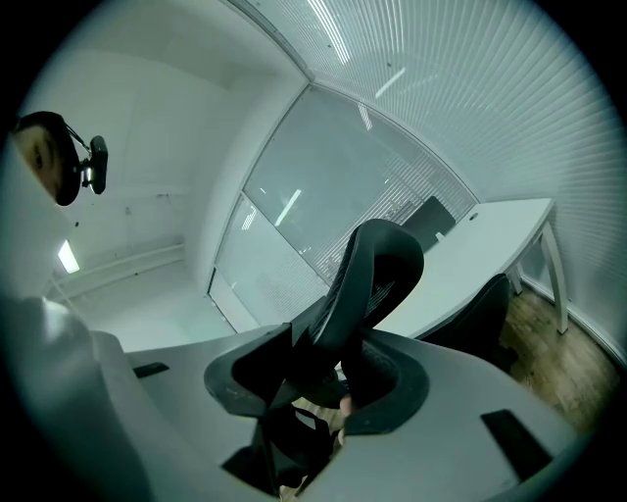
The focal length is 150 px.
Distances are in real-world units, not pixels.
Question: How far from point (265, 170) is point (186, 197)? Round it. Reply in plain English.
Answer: Best guess: 1.9 metres.

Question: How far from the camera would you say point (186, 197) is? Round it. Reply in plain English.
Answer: Its depth is about 2.0 metres.

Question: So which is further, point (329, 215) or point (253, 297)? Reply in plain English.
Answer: Farther: point (253, 297)

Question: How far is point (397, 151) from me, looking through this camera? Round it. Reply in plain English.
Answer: It's roughly 0.8 metres from the lens.

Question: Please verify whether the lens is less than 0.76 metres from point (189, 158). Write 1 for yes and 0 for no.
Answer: 0

